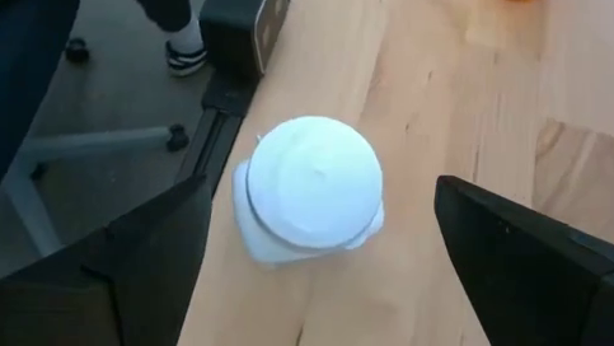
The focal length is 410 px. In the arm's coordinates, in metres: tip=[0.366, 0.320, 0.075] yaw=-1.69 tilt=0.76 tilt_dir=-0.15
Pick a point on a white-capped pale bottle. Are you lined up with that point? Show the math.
White-capped pale bottle: pixel (312, 187)
Where the gripper would land if it went straight down: (328, 189)
Error right in the image ≈ -0.005 m
Error up in the image ≈ 0.000 m
Image right, in the arm's axes = (cos(yaw), sin(yaw)) = (cos(-1.69), sin(-1.69)) = (-0.119, -0.993)
Image up, in the arm's axes = (-sin(yaw), cos(yaw)) = (0.993, -0.119)
Move = error right · image right + error up · image up = -0.005 · (-0.119, -0.993) + 0.000 · (0.993, -0.119) = (0.001, 0.005) m
New position = tip + move = (0.366, 0.320) + (0.001, 0.005) = (0.367, 0.325) m
Length of the move = √(0.001² + 0.005²) = 0.005 m
Lined up (within 0.02 m)? 0.005 < 0.02, so yes
